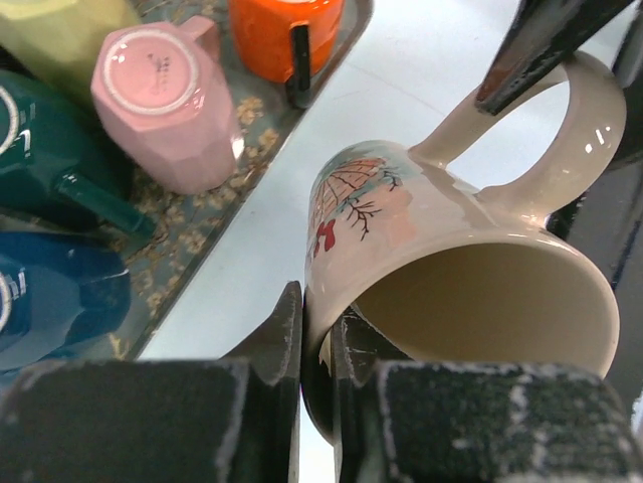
Considering only straight-line distance, is the dark floral tray at pixel x=193, y=221 within 43 cm of the gripper's fingertips? yep
Along the camera's axes, how far is it from the dark floral tray at pixel x=193, y=221 to the cream mug at pixel x=447, y=244 in each of left/right, up/down and forward/back? [cm] No need to be exact. 13 to the right, 2 down, 22 back
